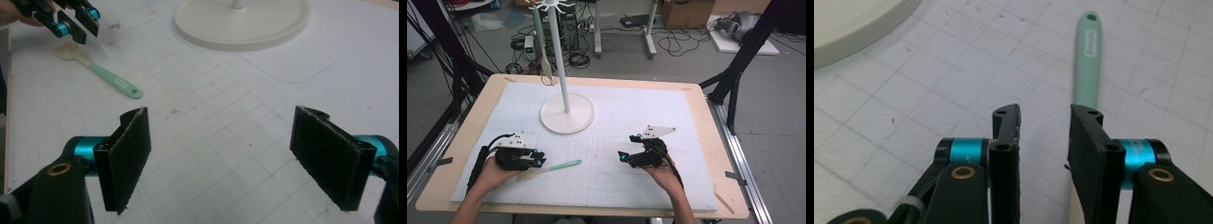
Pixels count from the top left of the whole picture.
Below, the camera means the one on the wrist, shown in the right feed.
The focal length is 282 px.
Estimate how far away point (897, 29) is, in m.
0.17
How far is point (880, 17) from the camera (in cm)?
16.2
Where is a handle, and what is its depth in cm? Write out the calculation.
Pixel: (1088, 57)
Edge pixels: (1074, 58), (1101, 59)
Size in pixels = √((1101 - 1074)² + (59 - 58)²) = 27 px
Physical size ≈ 1.6 cm
Distance from the camera = focal length · physical size / size in pixels = 282 · 1.6 / 27 = 16.7 cm
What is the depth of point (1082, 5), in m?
0.20
